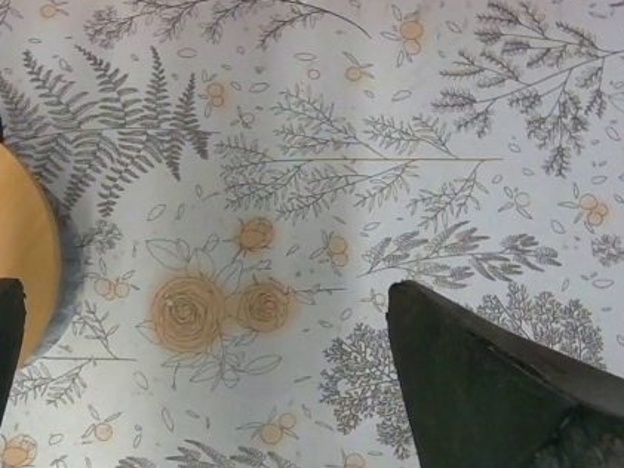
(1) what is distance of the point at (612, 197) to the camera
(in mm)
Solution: 383 millimeters
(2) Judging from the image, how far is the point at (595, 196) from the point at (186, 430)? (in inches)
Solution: 10.2 inches
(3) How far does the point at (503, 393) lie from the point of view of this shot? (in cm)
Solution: 9.8 centimeters
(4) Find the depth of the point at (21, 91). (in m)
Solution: 0.337 meters
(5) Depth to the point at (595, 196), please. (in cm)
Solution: 38.2 centimeters
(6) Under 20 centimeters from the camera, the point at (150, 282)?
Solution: no
